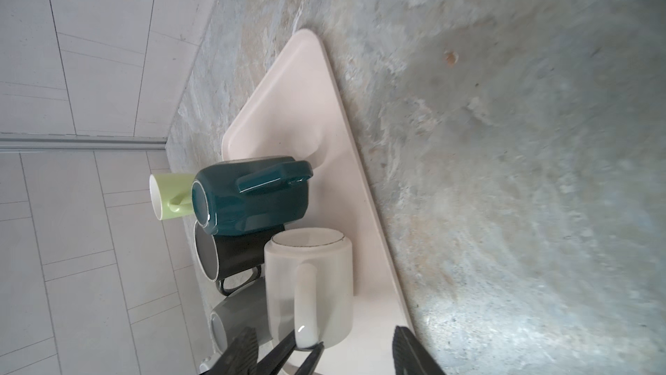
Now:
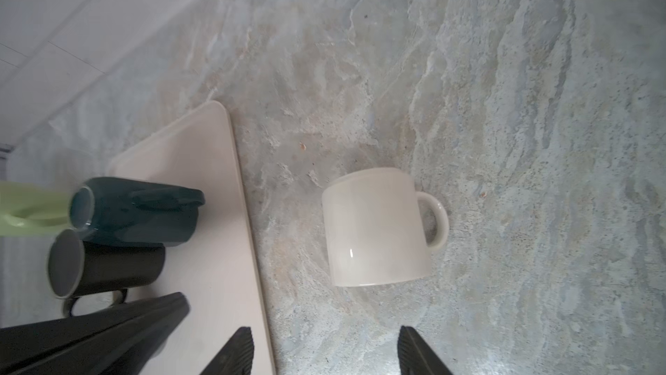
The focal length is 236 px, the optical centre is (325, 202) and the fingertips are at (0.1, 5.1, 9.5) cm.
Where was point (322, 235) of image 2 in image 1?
[502, 212]
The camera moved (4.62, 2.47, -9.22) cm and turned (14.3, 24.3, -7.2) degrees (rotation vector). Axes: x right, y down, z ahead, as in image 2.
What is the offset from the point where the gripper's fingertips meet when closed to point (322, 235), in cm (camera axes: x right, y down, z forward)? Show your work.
Same point in image 1: (502, 212)
Lens distortion: small
Without the rotation = (502, 212) rotated by (-14.3, -24.3, 7.2) degrees = (376, 280)
Parallax in x = 376 − 322 = 54 px
Pixels from centre = 376 − 325 = 51 px
Depth = (focal length × move right − pixels from centre × move ahead) / parallax = (236 × 4.62 − 51 × (-9.22)) / 54 = (1090.32 − (-470.22)) / 54 = 1560.54 / 54 = 28.9 cm
Right of the camera ≈ -0.4 cm
Down from the camera ≈ 3.8 cm
From the fingertips = (right, down, depth) − fingertips = (-0.4, 3.8, 28.9) − (0.1, 5.1, 9.5) = (-0.5, -1.3, 19.4) cm
Between the fingers? no
